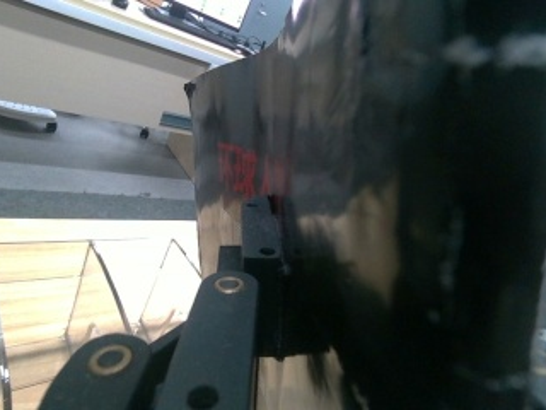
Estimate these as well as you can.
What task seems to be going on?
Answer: Gripping or handling a shiny black object
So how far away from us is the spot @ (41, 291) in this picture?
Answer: About 0.37 m.
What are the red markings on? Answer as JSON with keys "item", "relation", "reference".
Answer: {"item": "red markings", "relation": "on", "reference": "shiny black surface"}
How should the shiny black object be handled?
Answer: Grip its edge gently, avoiding scratches
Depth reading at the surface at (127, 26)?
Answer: About 1.29 m.
